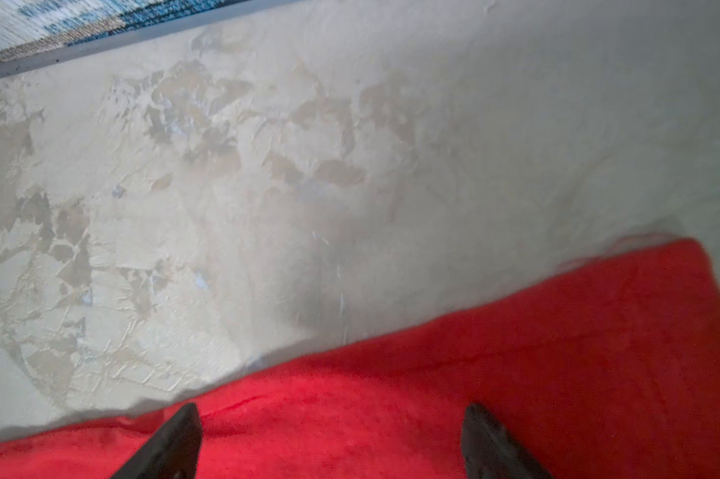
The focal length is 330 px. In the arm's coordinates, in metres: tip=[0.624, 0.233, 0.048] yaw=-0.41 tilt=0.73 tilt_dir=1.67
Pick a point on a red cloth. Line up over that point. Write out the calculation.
Red cloth: at (610, 361)
Spot straight below the gripper: (348, 412)
Offset right in the image ≈ 0.072 m
Offset up in the image ≈ 0.019 m
Image right, in the arm's axes = (cos(yaw), sin(yaw)) = (cos(-0.41), sin(-0.41)) = (0.917, -0.399)
Image up, in the arm's axes = (-sin(yaw), cos(yaw)) = (0.399, 0.917)
Move = offset right × image right + offset up × image up = 0.072 × (0.917, -0.399) + 0.019 × (0.399, 0.917) = (0.074, -0.011) m
Goal = tip + move = (0.624, 0.233) + (0.074, -0.011) = (0.698, 0.222) m
Length of the move = √(0.074² + (-0.011)²) = 0.075 m
Lined up before the move (within 0.02 m)? 0.075 ≥ 0.02, so no
